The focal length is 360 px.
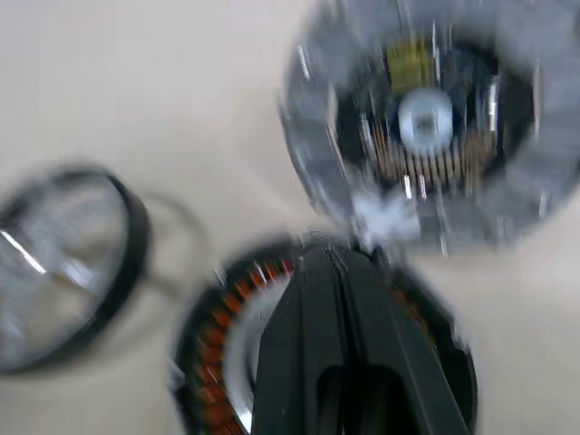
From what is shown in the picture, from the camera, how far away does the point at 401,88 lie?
0.111 meters

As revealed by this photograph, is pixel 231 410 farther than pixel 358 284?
Yes

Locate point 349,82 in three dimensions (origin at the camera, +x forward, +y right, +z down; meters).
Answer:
(0.114, 0.020, -0.043)

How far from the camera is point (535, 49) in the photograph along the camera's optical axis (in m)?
0.091

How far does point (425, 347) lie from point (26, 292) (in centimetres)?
16.5

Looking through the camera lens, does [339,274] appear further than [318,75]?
No

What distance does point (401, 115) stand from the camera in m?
0.115

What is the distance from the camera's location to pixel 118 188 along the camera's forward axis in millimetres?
142

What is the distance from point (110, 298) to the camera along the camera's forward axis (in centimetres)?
11.9

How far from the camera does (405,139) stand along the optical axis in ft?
0.388

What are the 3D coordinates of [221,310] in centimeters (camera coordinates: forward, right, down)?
(12.5, -2.3, 3.2)

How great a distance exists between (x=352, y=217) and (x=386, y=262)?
0.021 m

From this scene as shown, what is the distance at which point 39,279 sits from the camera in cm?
15.8

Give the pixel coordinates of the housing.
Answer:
(213, 363)

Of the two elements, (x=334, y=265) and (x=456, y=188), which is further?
(x=456, y=188)

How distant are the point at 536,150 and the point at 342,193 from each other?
6.0 cm

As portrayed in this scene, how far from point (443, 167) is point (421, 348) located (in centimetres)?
7.2

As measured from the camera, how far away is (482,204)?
0.114 m
